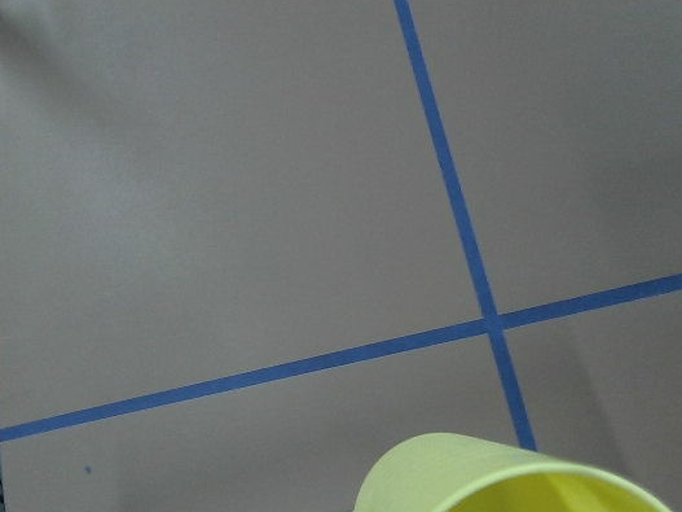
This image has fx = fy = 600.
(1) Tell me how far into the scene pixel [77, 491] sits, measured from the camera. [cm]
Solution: 44.7cm
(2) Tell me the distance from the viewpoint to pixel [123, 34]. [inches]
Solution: 20.0in
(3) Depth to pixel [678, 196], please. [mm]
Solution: 383mm
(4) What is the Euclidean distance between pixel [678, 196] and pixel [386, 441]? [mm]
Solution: 243mm
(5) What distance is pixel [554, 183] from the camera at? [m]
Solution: 0.402m
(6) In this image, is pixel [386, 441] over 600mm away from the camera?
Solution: no
